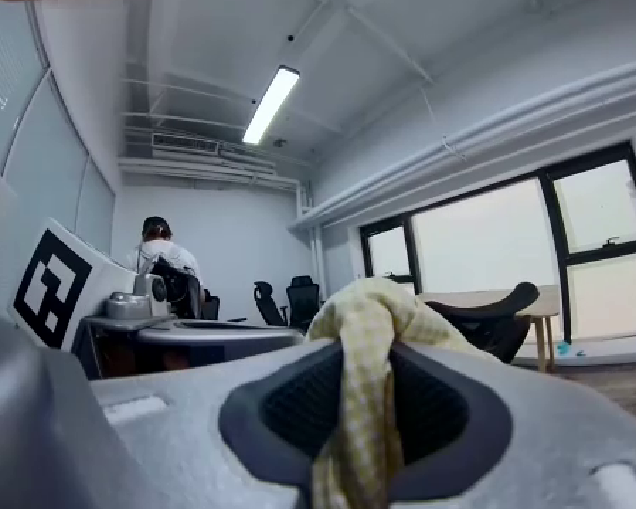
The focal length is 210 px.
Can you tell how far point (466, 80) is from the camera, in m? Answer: About 1.459 metres from the camera.
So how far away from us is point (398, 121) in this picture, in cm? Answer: The camera is 228.8 centimetres from point (398, 121).
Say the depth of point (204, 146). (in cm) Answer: 278.7 centimetres, roughly.
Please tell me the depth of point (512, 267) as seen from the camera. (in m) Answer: The depth is 1.659 metres.
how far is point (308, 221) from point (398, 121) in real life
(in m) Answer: Around 2.118 metres.
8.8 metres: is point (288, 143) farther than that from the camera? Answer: No
